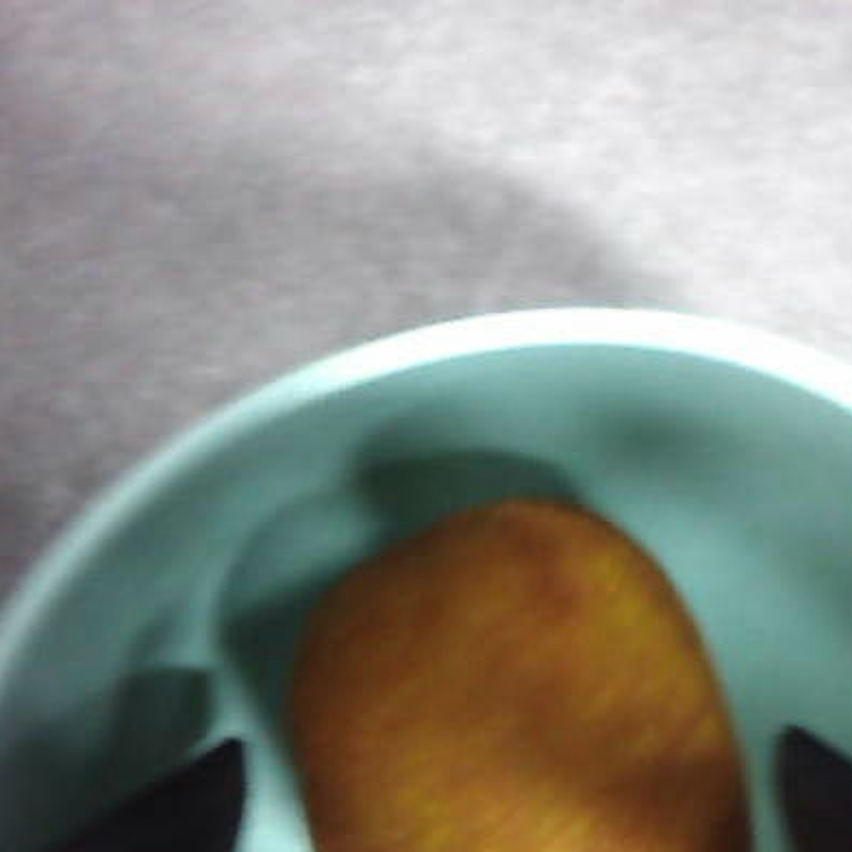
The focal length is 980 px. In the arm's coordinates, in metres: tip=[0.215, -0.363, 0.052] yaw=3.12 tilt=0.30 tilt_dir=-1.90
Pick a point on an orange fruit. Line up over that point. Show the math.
Orange fruit: pixel (520, 772)
Going straight down, the gripper lands at: (526, 760)
Offset right in the picture: about -0.002 m
Offset up in the picture: about 0.006 m
Picture right, in the arm's axes = (cos(yaw), sin(yaw)) = (cos(3.12), sin(3.12)) = (-1.000, 0.022)
Picture up, in the arm's axes = (-sin(yaw), cos(yaw)) = (-0.022, -1.000)
Move = offset right * picture right + offset up * picture up = -0.002 * (-1.000, 0.022) + 0.006 * (-0.022, -1.000) = (0.002, -0.006) m
Goal = tip + move = (0.215, -0.363) + (0.002, -0.006) = (0.217, -0.369) m
Distance to move = sqrt(0.002^2 + (-0.006)^2) = 0.006 m
Lined up before moving (within 0.02 m)? 0.006 < 0.02, so yes
